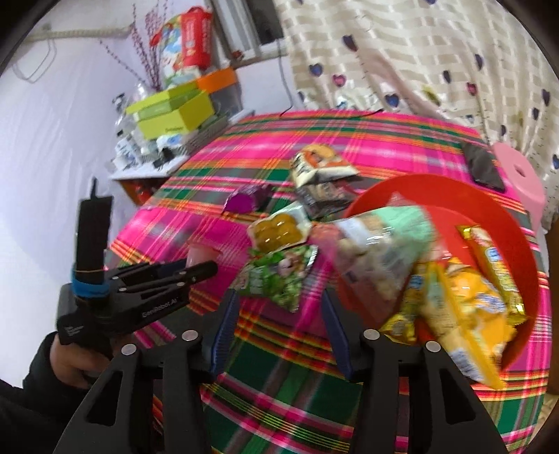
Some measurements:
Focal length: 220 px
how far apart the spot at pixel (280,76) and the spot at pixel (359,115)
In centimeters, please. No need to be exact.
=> 39 centimeters
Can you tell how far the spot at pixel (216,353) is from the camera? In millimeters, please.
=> 69 millimeters
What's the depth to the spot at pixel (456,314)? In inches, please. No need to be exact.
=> 4 inches
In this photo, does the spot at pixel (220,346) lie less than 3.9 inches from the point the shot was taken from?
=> yes
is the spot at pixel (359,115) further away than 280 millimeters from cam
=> yes
